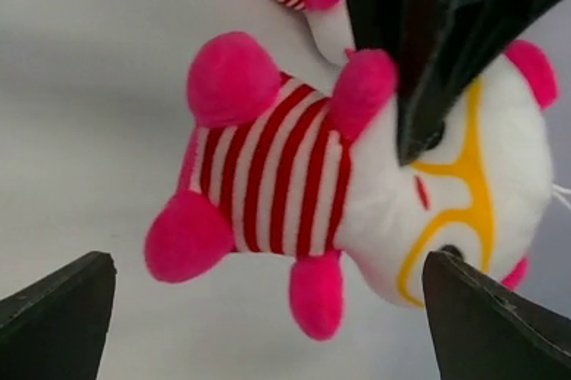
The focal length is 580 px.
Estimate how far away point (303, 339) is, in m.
0.520
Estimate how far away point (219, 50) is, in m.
0.241
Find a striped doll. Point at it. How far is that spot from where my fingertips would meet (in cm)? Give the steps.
Where the fingertips would meet: at (267, 263), depth ≈ 14.9 cm
Striped doll: at (292, 173), depth ≈ 25.2 cm
Forward = object depth − fingertip depth = 25.2 − 14.9 = 10.3 cm
Right of the fingertips ≈ 0.9 cm
Down from the fingertips ≈ -2.5 cm
Total distance = √(forward² + right² + down²) = √(10.3² + 0.9² + (-2.5)²) = 10.6 cm
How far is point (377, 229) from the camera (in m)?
0.258
